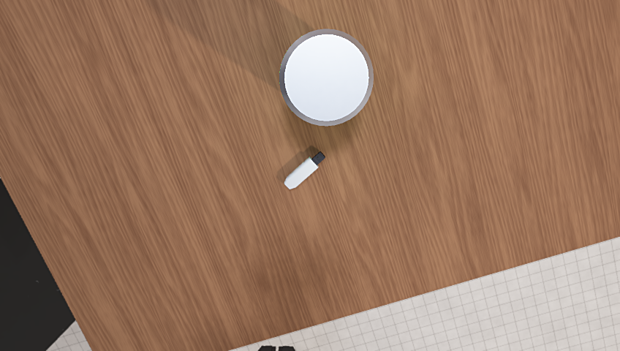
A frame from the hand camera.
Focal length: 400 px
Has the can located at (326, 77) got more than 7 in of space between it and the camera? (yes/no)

yes

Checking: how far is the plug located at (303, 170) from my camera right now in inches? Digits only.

16.1

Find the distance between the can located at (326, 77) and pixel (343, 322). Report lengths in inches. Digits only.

51.0

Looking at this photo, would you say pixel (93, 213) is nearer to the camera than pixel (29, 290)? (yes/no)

yes

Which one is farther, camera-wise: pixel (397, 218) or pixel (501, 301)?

pixel (501, 301)

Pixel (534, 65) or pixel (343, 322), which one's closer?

pixel (534, 65)

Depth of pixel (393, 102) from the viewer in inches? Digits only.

15.8

